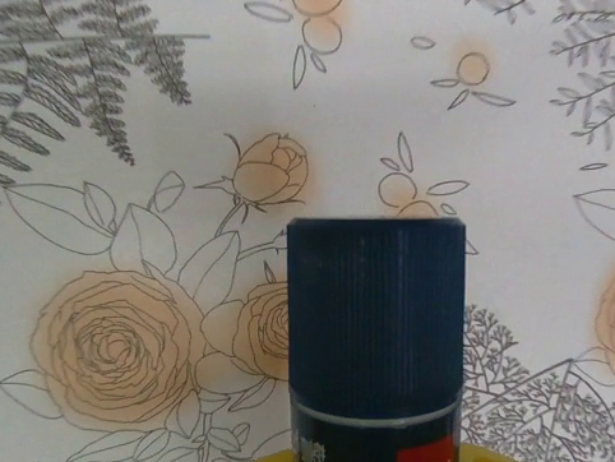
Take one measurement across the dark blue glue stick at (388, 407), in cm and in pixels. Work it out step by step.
True size ~ 2.2 cm
Endpoints: (291, 407), (458, 407)
Apparent size = 458 - 291 = 167 px
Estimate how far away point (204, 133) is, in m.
0.119
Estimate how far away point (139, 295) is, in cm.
12.1
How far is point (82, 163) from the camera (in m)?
0.116
